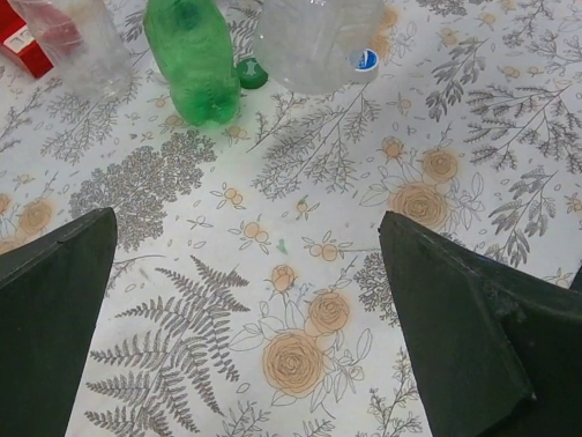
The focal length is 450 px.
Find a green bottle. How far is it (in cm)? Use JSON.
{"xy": [186, 29], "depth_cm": 30.7}
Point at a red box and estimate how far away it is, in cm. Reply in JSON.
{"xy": [4, 29], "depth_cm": 50.1}
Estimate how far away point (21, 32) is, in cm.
49.8
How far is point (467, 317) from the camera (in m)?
0.09
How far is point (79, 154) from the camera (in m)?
0.40
